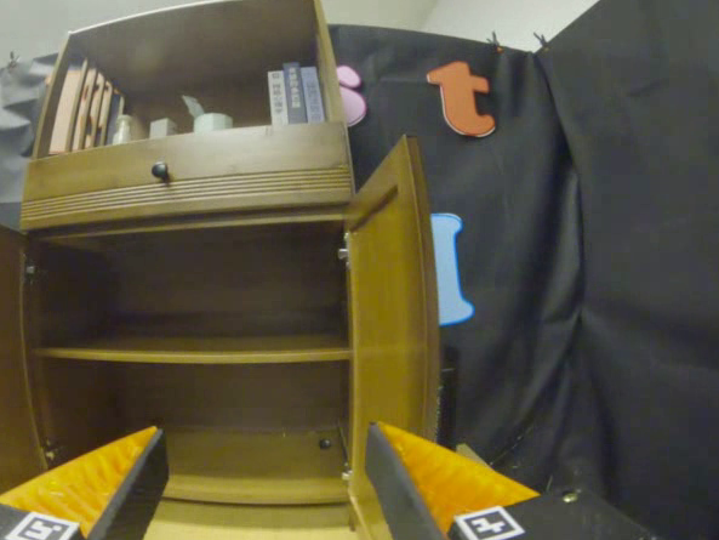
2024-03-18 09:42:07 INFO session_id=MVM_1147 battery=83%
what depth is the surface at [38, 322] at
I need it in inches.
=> 19.2 inches
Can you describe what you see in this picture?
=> A brown wooden cabinet stands with its lower doors open and its inner shelves empty, in front of black cloth with colorful letter cutouts, with my orange-padded gripper fingers at the bottom.
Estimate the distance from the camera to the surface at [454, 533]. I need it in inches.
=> 2.9 inches
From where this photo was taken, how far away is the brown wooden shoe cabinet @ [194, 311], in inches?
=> 32.7 inches
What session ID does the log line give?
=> MVM_1147
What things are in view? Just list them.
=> Wooden cabinet, books, small containers, letter cutouts, black cloth, gripper fingers
